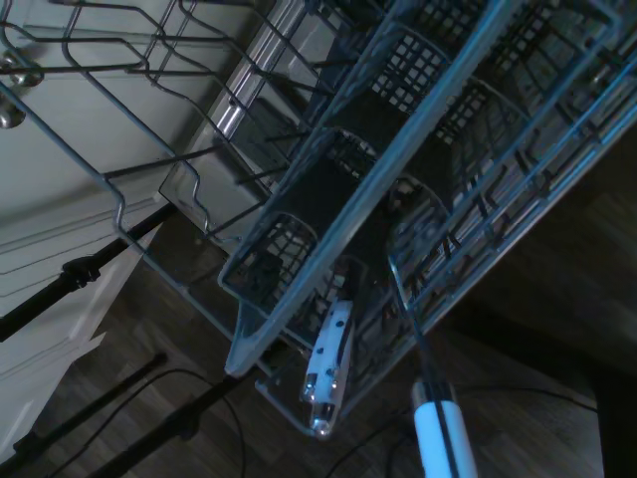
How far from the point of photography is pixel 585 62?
10.75 inches

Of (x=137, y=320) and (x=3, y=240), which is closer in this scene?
(x=3, y=240)

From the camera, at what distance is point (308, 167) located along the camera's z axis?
403 millimetres

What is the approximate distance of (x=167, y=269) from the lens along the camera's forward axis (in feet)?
4.358

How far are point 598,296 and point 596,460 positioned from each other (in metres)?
0.329

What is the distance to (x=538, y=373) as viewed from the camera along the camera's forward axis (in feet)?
3.593

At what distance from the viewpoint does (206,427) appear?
1425 millimetres

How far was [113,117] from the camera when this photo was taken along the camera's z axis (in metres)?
0.819

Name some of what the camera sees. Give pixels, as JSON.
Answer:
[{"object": "grey plastic cutlery basket", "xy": [398, 199]}]

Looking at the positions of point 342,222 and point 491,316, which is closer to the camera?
point 342,222

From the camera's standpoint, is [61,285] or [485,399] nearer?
[61,285]

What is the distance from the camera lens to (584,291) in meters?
1.015

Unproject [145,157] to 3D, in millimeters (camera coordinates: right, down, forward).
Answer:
(-299, -140, 990)

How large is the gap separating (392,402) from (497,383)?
0.705 feet

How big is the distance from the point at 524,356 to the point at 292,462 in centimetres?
59.3

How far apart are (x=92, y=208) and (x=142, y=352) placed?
586 millimetres

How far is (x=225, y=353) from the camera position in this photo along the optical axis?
1362mm

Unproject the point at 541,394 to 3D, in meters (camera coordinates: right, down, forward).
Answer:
(0.396, 0.281, 1.108)
